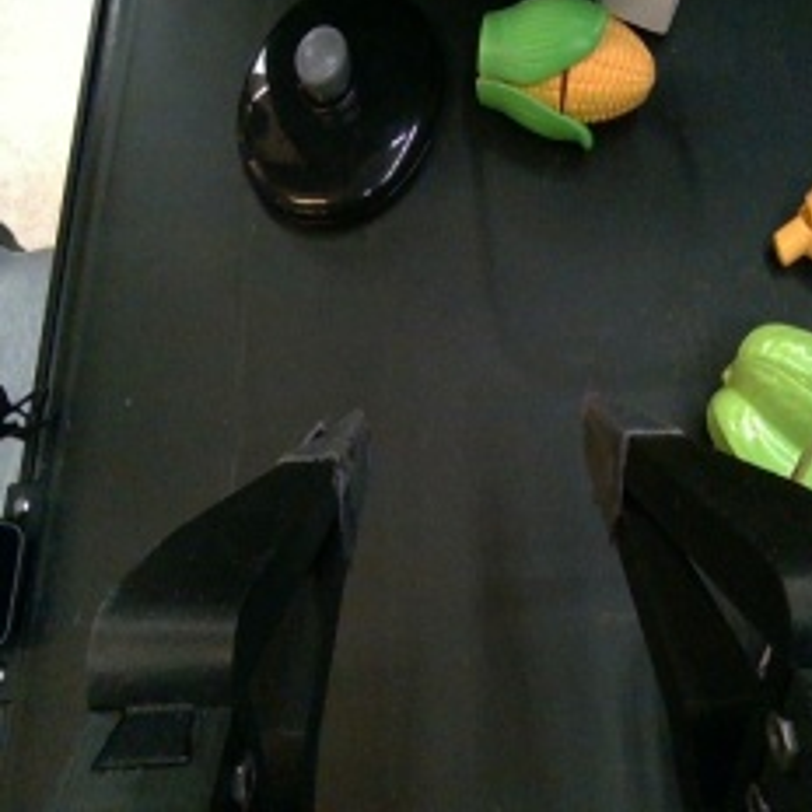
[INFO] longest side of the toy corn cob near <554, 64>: 7.4 centimetres
